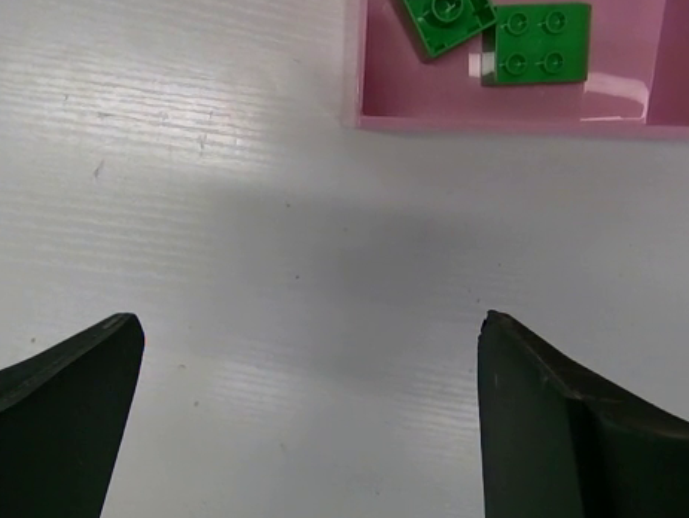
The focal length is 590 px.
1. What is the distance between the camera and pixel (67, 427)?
Its depth is about 10.5cm.
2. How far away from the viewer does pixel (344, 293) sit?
I'd say 29.0cm.
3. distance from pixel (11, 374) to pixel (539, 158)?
Somewhere around 24.8cm.
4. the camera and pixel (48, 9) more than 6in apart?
yes
